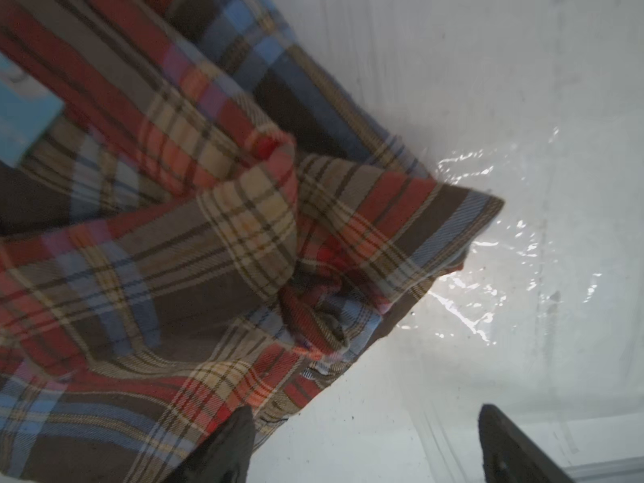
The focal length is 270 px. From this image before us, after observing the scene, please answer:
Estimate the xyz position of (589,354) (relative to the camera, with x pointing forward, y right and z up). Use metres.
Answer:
(0.172, 0.184, -0.073)

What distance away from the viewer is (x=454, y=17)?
11.5 cm

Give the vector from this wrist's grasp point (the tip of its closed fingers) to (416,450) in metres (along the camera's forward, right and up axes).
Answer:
(0.113, 0.069, -0.103)

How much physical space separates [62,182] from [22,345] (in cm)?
6.0

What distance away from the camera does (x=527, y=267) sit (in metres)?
0.152

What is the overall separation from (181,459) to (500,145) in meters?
0.238

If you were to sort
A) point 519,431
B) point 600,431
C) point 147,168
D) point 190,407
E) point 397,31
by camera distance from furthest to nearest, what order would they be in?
point 600,431, point 190,407, point 397,31, point 147,168, point 519,431

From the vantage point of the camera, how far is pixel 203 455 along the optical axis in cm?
6.9

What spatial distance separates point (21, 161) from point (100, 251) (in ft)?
0.103

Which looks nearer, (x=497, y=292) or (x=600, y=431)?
(x=497, y=292)

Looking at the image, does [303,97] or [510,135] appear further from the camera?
[510,135]

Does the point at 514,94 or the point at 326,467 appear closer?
the point at 514,94

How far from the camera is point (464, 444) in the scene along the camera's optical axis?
0.677ft

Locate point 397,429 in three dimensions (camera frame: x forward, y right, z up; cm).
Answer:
(19.9, 5.8, -13.3)

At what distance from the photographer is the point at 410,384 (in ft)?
0.603

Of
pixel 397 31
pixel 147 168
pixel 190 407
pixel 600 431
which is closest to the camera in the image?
pixel 147 168

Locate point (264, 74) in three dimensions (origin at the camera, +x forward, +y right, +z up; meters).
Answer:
(0.099, -0.020, 0.056)

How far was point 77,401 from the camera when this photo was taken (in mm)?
140

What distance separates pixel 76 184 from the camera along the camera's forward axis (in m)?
0.093

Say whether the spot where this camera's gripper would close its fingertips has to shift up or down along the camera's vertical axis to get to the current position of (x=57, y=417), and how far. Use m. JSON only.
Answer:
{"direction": "down", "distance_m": 0.029}

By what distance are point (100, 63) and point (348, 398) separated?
7.96 inches

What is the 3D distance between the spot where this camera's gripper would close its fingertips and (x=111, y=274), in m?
0.089

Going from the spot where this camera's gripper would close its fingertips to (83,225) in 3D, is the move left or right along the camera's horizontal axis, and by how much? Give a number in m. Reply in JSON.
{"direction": "left", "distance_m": 0.082}

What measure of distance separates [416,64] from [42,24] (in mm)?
126

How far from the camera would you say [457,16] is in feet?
0.376

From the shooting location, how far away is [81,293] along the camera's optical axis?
99 millimetres
